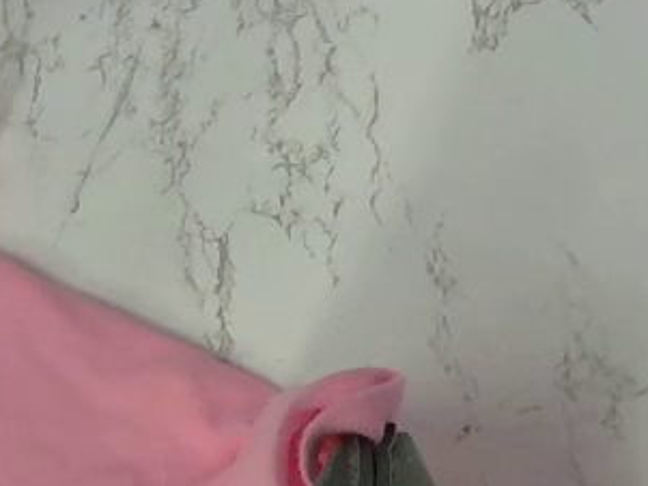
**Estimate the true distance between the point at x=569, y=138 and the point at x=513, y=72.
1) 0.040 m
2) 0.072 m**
1

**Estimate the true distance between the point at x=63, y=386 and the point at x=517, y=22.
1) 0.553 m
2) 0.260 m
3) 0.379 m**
2

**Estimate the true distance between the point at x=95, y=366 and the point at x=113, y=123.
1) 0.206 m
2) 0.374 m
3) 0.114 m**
3

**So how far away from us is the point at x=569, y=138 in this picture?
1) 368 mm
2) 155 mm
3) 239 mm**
1

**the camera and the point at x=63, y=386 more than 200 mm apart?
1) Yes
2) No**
1

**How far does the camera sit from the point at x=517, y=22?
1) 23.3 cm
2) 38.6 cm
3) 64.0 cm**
2

